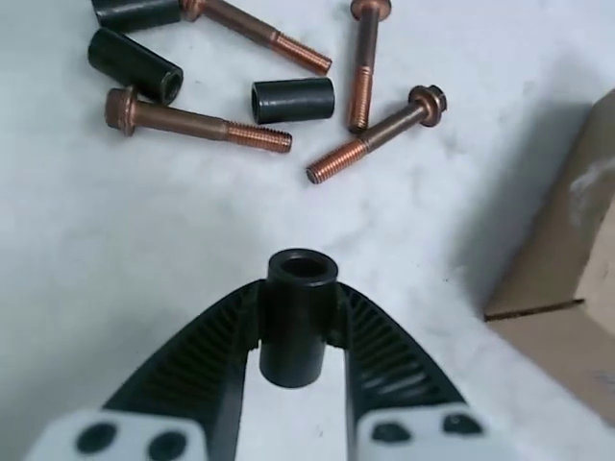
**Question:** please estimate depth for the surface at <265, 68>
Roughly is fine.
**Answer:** Roughly 0.20 meters.

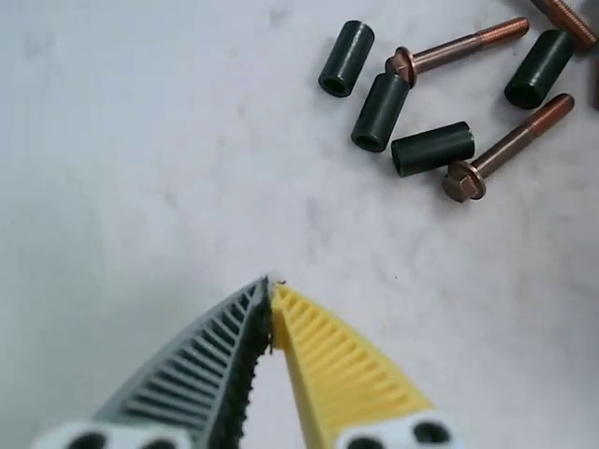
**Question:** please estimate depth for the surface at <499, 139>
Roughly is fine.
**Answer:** Roughly 0.19 meters.

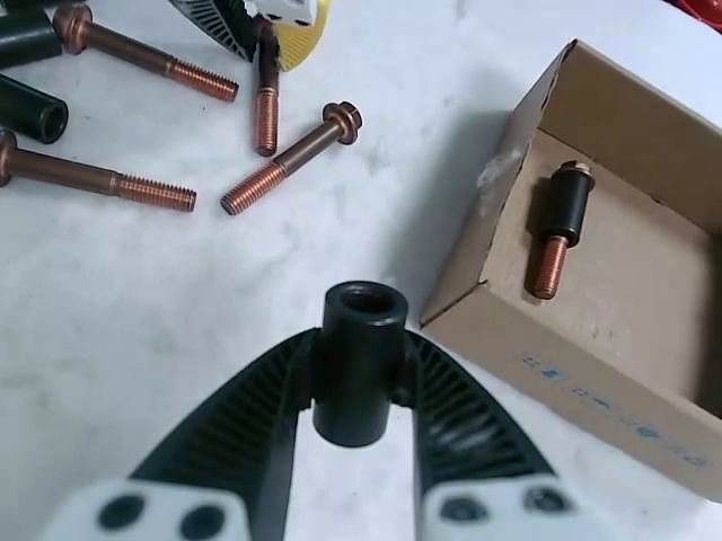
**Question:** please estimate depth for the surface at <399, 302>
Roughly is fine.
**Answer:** Roughly 0.12 meters.

